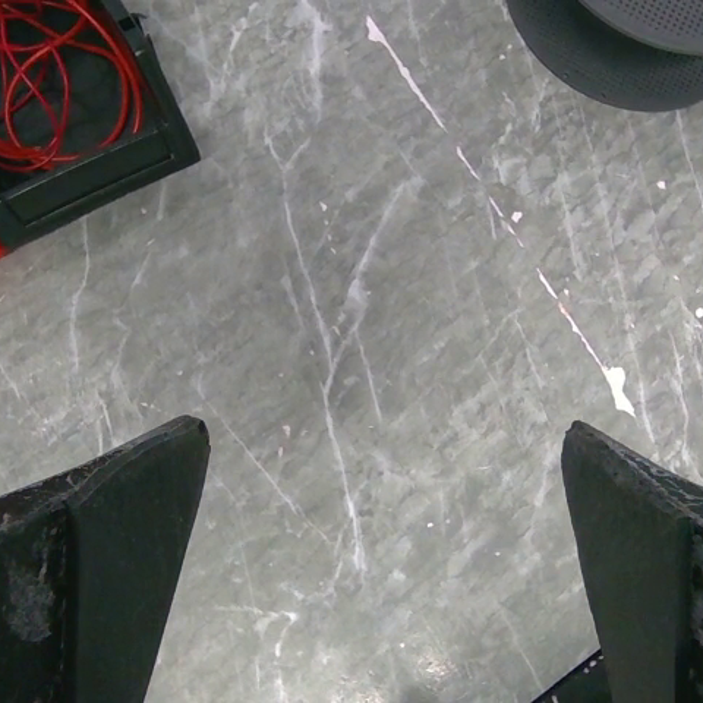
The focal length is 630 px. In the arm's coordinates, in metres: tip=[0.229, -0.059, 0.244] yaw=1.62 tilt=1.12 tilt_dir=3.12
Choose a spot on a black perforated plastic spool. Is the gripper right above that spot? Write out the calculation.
Black perforated plastic spool: at (626, 73)
Going straight down, the gripper lands at: (345, 474)
Offset right in the picture ≈ 0.189 m
Offset up in the picture ≈ 0.281 m
Picture right, in the arm's axes = (cos(yaw), sin(yaw)) = (cos(1.62), sin(1.62)) = (-0.049, 0.999)
Picture up, in the arm's axes = (-sin(yaw), cos(yaw)) = (-0.999, -0.049)
Move = offset right · picture right + offset up · picture up = 0.189 · (-0.049, 0.999) + 0.281 · (-0.999, -0.049) = (-0.290, 0.175) m
Goal = tip + move = (0.229, -0.059) + (-0.290, 0.175) = (-0.061, 0.116) m
Distance to move = √((-0.290)² + 0.175²) = 0.339 m
Lined up (within 0.02 m)? 0.339 ≥ 0.02, so no
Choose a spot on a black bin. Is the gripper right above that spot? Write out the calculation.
Black bin: at (27, 204)
Going straight down, the gripper lands at: (345, 474)
Offset right in the picture ≈ -0.180 m
Offset up in the picture ≈ 0.141 m
Picture right, in the arm's axes = (cos(yaw), sin(yaw)) = (cos(1.62), sin(1.62)) = (-0.049, 0.999)
Picture up, in the arm's axes = (-sin(yaw), cos(yaw)) = (-0.999, -0.049)
Move = offset right · picture right + offset up · picture up = -0.180 · (-0.049, 0.999) + 0.141 · (-0.999, -0.049) = (-0.132, -0.187) m
Goal = tip + move = (0.229, -0.059) + (-0.132, -0.187) = (0.097, -0.246) m
Distance to move = √((-0.132)² + (-0.187)²) = 0.229 m
Lined up (within 0.02 m)? 0.229 ≥ 0.02, so no
